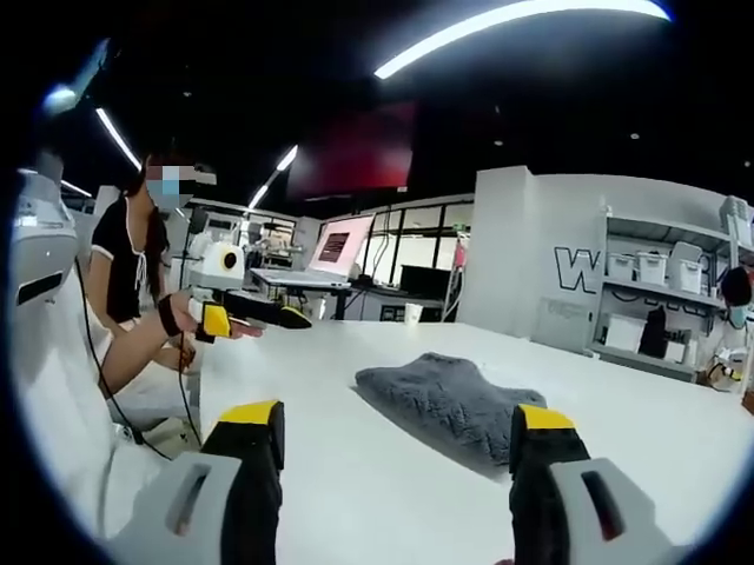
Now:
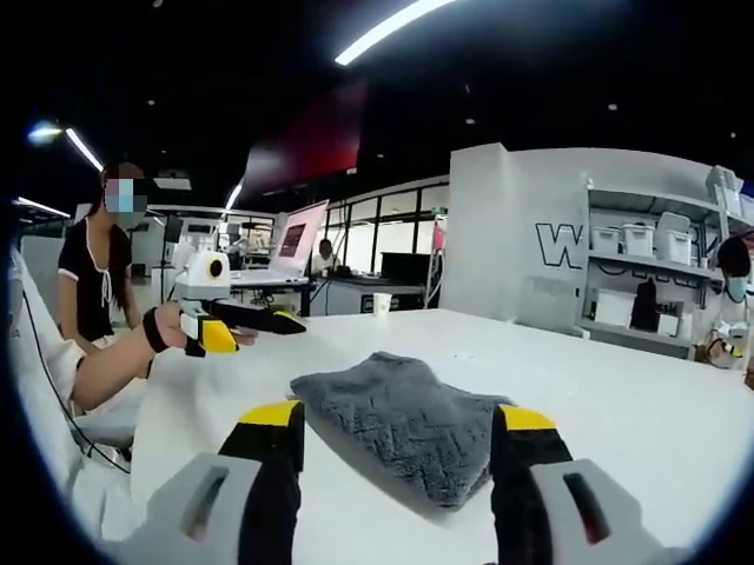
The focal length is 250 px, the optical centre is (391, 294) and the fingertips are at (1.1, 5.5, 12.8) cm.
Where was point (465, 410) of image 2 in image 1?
[508, 398]
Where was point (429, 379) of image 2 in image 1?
[476, 374]
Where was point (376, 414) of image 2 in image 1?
[446, 396]
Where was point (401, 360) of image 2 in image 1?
[450, 360]
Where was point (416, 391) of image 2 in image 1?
[470, 382]
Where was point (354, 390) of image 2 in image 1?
[416, 380]
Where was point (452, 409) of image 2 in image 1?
[499, 396]
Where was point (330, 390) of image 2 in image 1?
[395, 380]
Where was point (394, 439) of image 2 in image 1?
[464, 414]
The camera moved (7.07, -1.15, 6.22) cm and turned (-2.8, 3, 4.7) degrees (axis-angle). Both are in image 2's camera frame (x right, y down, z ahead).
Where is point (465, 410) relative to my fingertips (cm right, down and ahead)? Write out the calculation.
Match in image 1: (508, 398)
Lens distortion: too large to triangulate
Depth ≈ 22.8 cm
Right of the camera ≈ 7.7 cm
Down from the camera ≈ 11.8 cm
From the fingertips = (right, down, depth) - fingertips = (7.7, 11.8, 22.8) - (1.1, 5.5, 12.8) = (6.6, 6.3, 10.0) cm
Between the fingers? no
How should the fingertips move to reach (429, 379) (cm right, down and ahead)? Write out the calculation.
Match in image 1: (476, 374)
Lens distortion: too large to triangulate
Depth ≈ 28.8 cm
Right of the camera ≈ 4.7 cm
Down from the camera ≈ 10.3 cm
From the fingertips = (right, down, depth) - fingertips = (4.7, 10.3, 28.8) - (1.1, 5.5, 12.8) = (3.6, 4.8, 16.0) cm
Between the fingers? no
